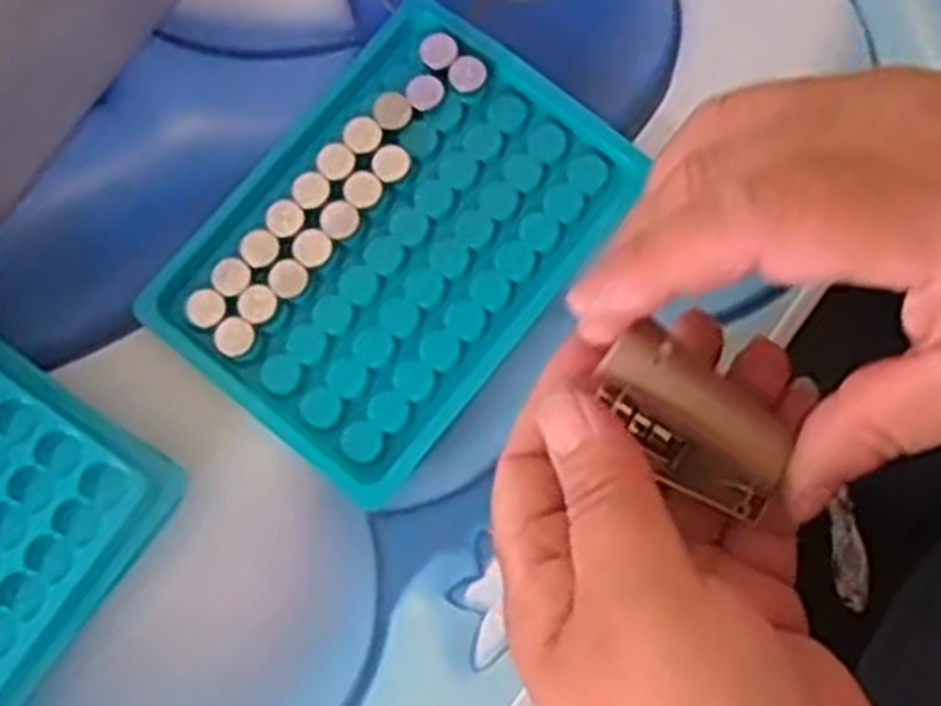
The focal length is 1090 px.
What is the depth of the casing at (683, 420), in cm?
26.3
